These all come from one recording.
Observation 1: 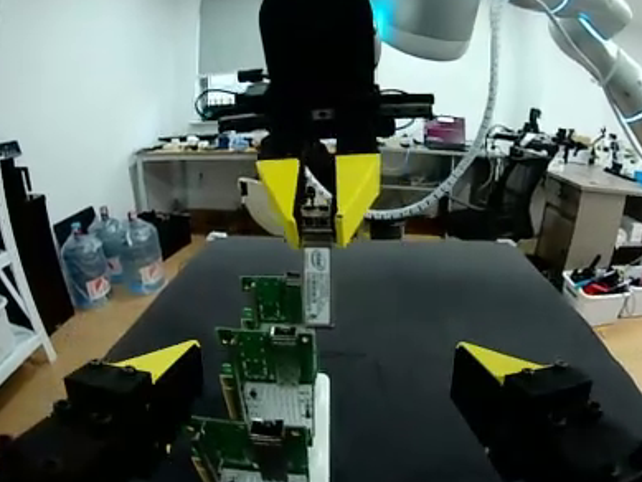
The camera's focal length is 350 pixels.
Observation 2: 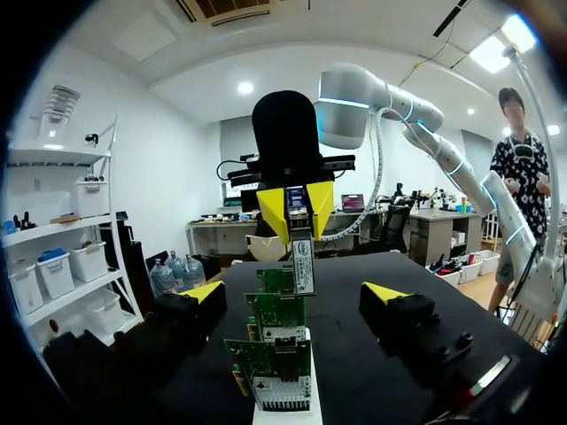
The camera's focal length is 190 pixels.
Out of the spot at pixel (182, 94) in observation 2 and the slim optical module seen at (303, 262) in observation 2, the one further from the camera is the spot at pixel (182, 94) in observation 2.
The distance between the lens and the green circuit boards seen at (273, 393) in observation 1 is 0.23 meters.
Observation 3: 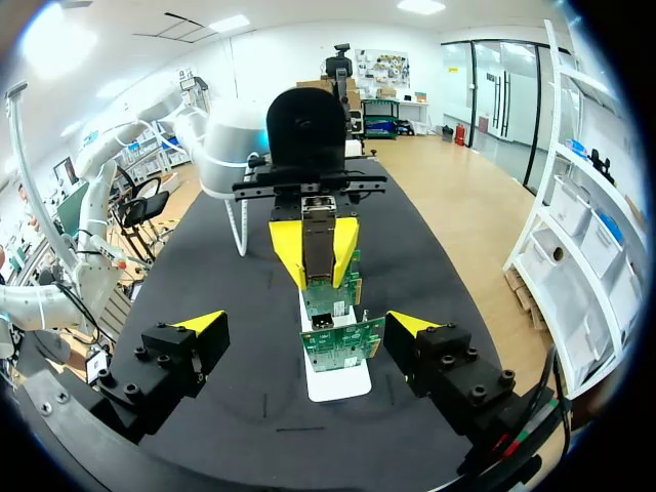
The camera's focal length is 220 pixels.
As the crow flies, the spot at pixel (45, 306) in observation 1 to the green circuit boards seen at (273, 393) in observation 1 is 1.85 meters.
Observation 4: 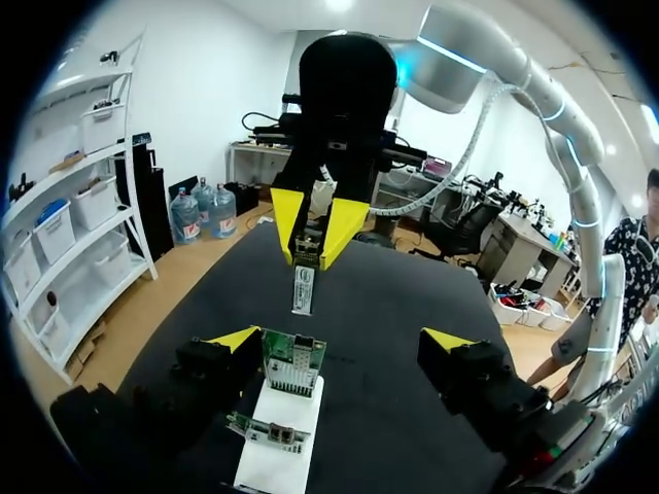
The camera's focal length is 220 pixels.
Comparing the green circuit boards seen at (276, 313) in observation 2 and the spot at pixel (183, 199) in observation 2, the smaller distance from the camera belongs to the green circuit boards seen at (276, 313) in observation 2.
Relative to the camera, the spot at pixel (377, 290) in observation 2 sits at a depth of 0.09 meters.
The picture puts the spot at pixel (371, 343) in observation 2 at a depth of 0.24 meters.
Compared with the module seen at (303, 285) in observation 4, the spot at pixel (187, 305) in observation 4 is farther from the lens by 0.19 meters.
